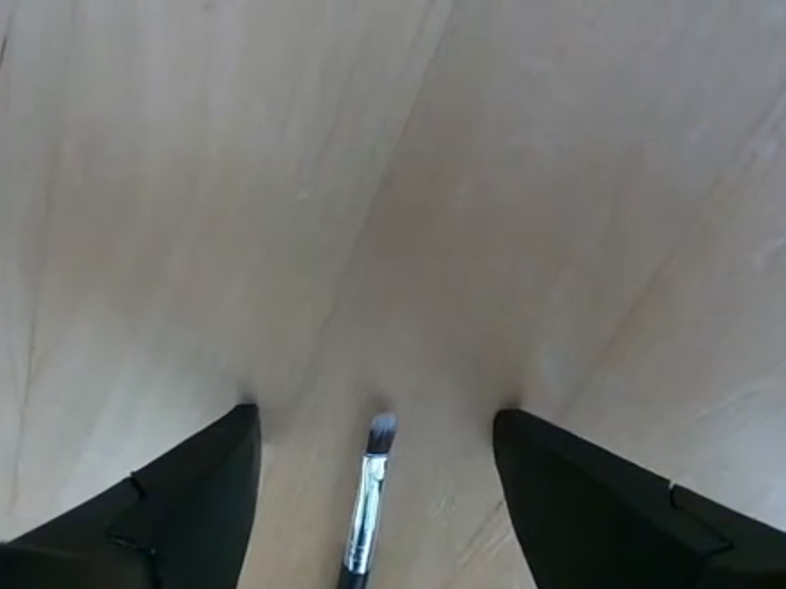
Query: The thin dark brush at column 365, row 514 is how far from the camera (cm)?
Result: The depth is 10.8 cm.
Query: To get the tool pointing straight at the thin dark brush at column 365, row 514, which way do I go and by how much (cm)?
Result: Go 0.3 cm to the left and 1.4 cm down.
